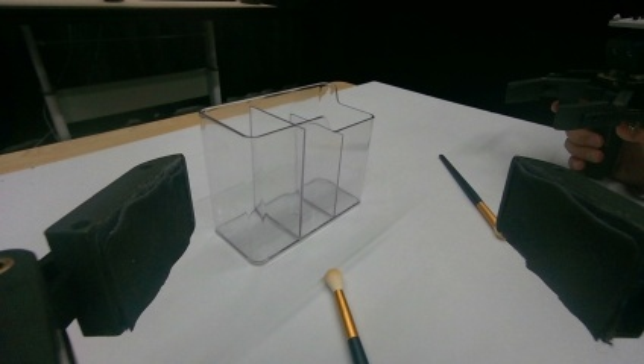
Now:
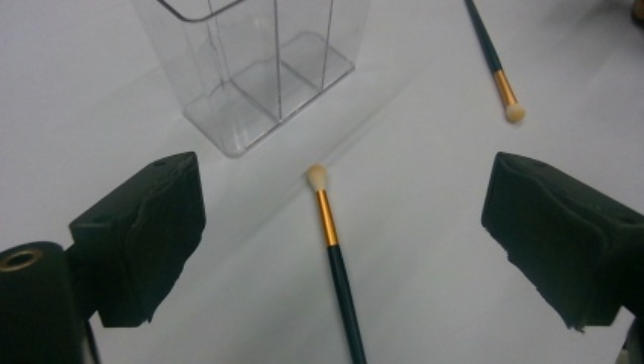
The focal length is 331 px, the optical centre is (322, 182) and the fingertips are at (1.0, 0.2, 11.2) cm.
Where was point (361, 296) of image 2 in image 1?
out of view
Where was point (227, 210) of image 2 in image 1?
[251, 307]
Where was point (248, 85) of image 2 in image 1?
[274, 212]
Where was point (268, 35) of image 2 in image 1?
[294, 176]
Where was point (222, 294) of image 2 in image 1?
out of view
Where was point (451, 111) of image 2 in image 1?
[446, 231]
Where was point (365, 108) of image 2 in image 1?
[372, 230]
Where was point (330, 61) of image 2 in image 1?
[340, 196]
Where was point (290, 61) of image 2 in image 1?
[308, 196]
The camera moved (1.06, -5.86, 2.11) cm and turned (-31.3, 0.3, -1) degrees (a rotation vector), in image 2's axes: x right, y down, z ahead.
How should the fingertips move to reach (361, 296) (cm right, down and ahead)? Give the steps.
Same point in image 1: out of view, so can't triangulate
Depth by eye ~ 18.2 cm
Right of the camera = (x - centre x) * depth / focal length = (361 - 322) * 18.2 / 331 = 2.1 cm
Down from the camera = (y - centre y) * depth / focal length = (296 - 182) * 18.2 / 331 = 6.3 cm
Offset = (right, down, depth) - fingertips = (2.1, 6.3, 18.2) - (1.0, 0.2, 11.2) = (1.1, 6.1, 7.0) cm
Would the fingertips close on that exact spot? no
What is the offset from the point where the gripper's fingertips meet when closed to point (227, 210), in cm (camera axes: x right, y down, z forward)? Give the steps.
Same point in image 1: (251, 307)
Lens distortion: small
With the camera's turn undone = (251, 307) rotated by (31.3, -0.3, 1) degrees = (252, 119)
Shift in y = 119 - 210 = -91 px
Pixels from centre = 119 - 182 = -63 px
Depth = (focal length * move down - pixels from centre * move ahead) / shift = (331 * (-5.86) - (-63) * 2.11) / (-91) = (-1939.66 - (-132.93)) / (-91) = -1806.73 / (-91) = 19.9 cm
Right of the camera = (x - centre x) * depth / focal length = (227 - 322) * 19.9 / 331 = -5.7 cm
Down from the camera = (y - centre y) * depth / focal length = (210 - 182) * 19.9 / 331 = 1.7 cm
Offset = (right, down, depth) - fingertips = (-5.7, 1.7, 19.9) - (1.0, 0.2, 11.2) = (-6.7, 1.5, 8.7) cm
Would the fingertips close on that exact spot? no
